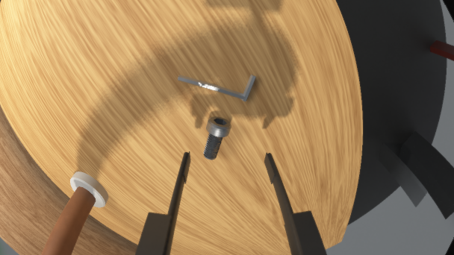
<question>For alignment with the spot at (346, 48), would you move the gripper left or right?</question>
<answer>right</answer>
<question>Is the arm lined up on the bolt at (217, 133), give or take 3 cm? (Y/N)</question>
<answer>Y</answer>
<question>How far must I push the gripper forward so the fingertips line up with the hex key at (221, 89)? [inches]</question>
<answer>about 1.5 in</answer>
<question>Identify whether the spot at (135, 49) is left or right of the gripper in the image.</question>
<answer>left</answer>
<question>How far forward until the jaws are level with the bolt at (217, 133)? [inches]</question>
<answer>about 0.7 in</answer>
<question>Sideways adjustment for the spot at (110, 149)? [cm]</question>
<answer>left by 16.3 cm</answer>
